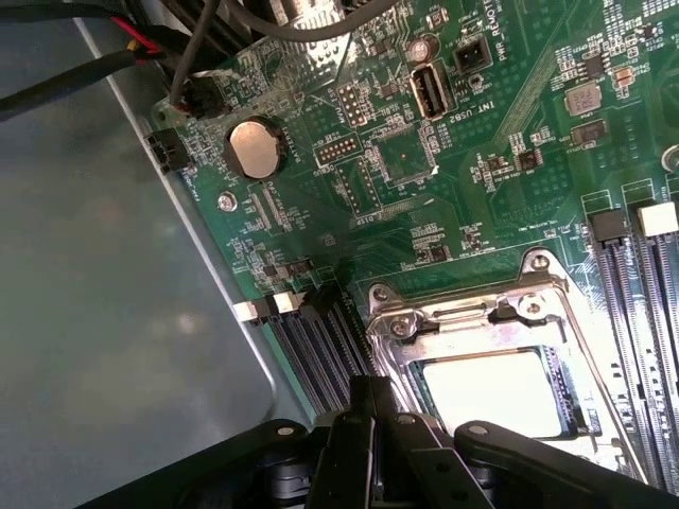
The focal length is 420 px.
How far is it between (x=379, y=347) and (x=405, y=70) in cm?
10.0

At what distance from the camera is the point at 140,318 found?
0.144m

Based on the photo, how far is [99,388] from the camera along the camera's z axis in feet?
0.414

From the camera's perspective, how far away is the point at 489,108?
0.392 feet

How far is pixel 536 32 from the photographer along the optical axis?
0.108m

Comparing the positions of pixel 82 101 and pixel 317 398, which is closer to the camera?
pixel 82 101

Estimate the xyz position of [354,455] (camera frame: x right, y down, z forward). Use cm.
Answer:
(0.3, 4.2, 8.9)

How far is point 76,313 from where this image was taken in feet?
0.411

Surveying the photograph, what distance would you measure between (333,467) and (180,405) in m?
0.088

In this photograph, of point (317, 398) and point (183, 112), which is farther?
point (317, 398)

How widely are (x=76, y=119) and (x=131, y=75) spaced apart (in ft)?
0.104

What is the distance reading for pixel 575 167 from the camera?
0.387ft

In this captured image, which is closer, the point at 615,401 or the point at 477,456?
the point at 477,456

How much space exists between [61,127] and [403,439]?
140 millimetres

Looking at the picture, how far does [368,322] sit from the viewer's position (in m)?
0.164

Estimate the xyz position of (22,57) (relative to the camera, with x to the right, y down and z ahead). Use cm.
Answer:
(-9.8, -6.3, 12.8)

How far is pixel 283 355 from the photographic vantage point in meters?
0.192

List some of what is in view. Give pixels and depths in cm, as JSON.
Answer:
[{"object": "green motherboard", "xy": [467, 190], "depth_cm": 13.2}, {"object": "dark metal-framed socket", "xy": [498, 351], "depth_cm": 14.5}]
